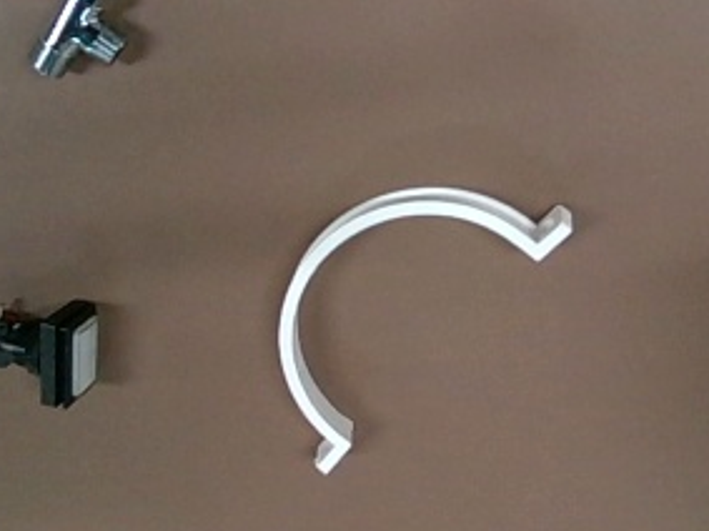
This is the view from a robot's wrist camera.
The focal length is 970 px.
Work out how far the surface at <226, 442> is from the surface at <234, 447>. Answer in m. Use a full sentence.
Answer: The Euclidean distance from the surface at <226, 442> to the surface at <234, 447> measures 0.005 metres.
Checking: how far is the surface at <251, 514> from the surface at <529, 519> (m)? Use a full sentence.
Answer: The distance separating the surface at <251, 514> and the surface at <529, 519> is roughly 0.165 metres.
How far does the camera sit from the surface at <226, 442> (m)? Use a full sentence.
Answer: The camera sees the surface at <226, 442> at a depth of 0.572 metres.
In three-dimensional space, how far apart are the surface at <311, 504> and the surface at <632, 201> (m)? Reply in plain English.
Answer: Straight-line distance, the surface at <311, 504> to the surface at <632, 201>: 0.257 metres.
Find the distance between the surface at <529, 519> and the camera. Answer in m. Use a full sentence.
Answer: The camera sees the surface at <529, 519> at a depth of 0.580 metres.
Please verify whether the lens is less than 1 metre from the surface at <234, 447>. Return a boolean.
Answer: True
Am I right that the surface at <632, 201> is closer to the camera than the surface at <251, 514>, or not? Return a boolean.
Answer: True
